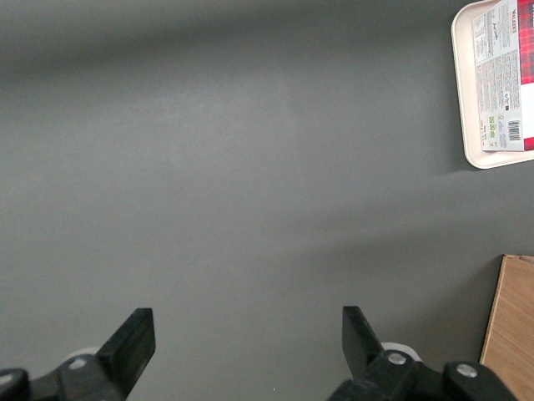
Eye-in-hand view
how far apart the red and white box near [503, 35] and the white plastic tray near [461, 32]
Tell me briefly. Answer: Roughly 79 mm.
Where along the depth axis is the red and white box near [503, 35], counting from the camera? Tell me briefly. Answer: About 430 mm.
